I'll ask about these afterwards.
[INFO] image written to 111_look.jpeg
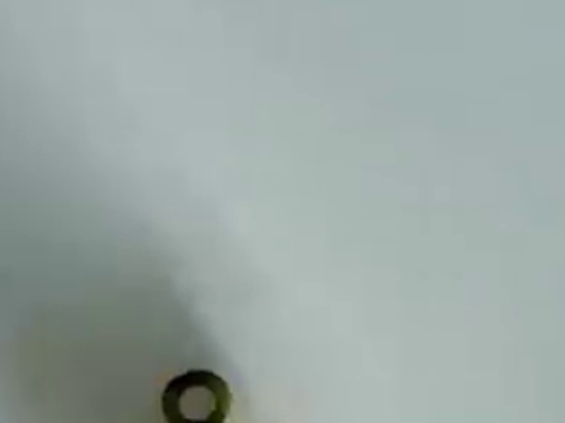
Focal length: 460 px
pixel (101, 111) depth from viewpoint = 13 cm
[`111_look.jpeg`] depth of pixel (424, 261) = 15 cm
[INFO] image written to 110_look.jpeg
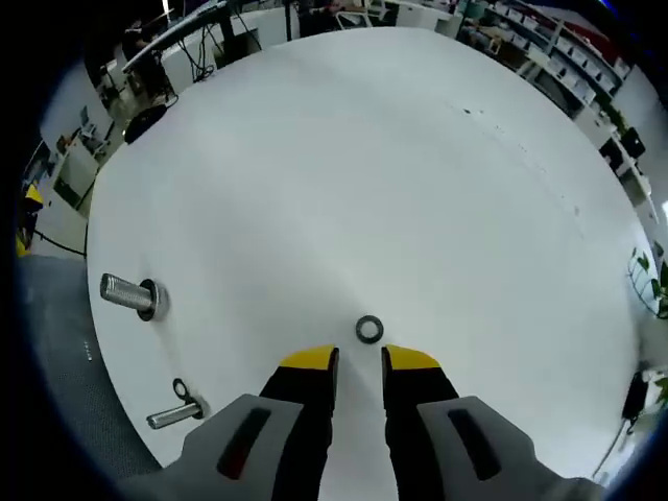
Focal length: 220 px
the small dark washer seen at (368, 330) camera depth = 14 cm
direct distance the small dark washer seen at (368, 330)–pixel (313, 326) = 4 cm
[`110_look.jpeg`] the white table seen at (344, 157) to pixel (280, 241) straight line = 10 cm
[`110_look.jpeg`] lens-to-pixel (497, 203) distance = 18 cm
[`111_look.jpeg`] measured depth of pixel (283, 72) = 14 cm
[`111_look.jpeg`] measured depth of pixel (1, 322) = 11 cm
